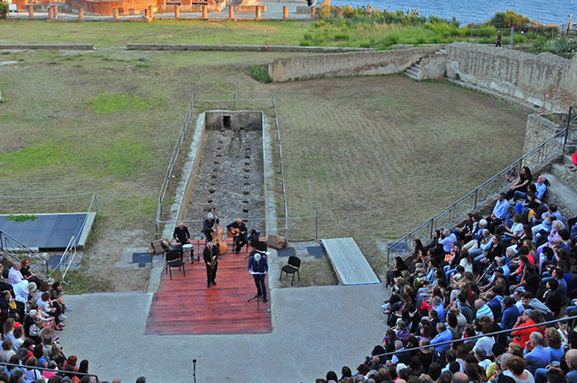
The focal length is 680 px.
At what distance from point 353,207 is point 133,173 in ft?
21.3

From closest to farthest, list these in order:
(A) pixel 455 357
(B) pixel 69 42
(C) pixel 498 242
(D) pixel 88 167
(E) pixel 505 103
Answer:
(A) pixel 455 357, (C) pixel 498 242, (D) pixel 88 167, (E) pixel 505 103, (B) pixel 69 42

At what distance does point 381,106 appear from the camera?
27.8 m

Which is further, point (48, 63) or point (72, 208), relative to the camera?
point (48, 63)

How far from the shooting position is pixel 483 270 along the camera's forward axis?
37.7 ft

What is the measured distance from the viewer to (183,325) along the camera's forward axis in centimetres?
1195

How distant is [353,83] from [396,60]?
3.43m

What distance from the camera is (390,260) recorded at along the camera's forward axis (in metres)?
14.5

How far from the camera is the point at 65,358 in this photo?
10.1 meters

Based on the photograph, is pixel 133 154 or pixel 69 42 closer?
pixel 133 154

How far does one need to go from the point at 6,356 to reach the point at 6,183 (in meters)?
11.1

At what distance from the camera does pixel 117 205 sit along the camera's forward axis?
17183 millimetres

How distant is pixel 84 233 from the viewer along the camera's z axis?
15.1 m

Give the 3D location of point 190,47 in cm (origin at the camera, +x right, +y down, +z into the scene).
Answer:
(-547, -807, 3712)

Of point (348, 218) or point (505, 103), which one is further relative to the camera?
point (505, 103)

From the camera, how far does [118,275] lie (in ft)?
45.2

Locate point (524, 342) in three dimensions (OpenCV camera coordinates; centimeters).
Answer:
(281, 180, 852)

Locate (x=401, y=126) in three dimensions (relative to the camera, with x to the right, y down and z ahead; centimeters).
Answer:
(407, -237, 2492)

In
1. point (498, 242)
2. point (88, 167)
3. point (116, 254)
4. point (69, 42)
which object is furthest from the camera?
point (69, 42)

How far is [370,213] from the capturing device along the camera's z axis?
1734 centimetres

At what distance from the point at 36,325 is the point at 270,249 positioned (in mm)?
5758

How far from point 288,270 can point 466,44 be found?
22590mm

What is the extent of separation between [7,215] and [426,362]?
11322 mm
